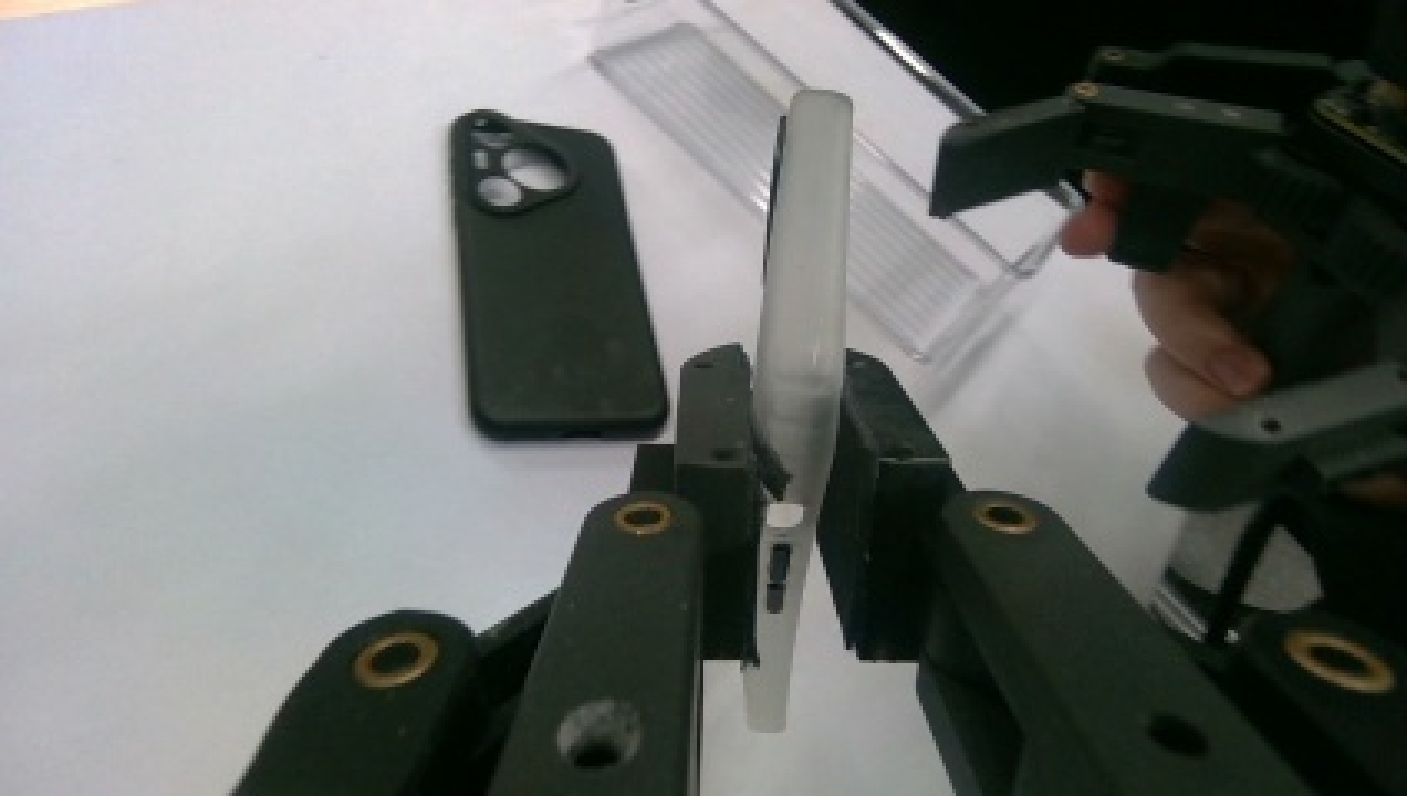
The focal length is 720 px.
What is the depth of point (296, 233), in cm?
27.3
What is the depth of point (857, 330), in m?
0.358
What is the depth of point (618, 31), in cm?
41.2
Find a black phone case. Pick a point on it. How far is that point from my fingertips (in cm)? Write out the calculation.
Where the fingertips would meet: at (768, 439), depth ~ 11.2 cm
Black phone case: at (559, 333), depth ~ 28.2 cm
Forward = object depth - fingertip depth = 28.2 - 11.2 = 17.0 cm
Right of the fingertips ~ -6.6 cm
Down from the fingertips ~ -3.1 cm
Distance = sqrt(forward**2 + right**2 + down**2) = sqrt(17.0**2 + (-6.6)**2 + (-3.1)**2) = 18.5 cm
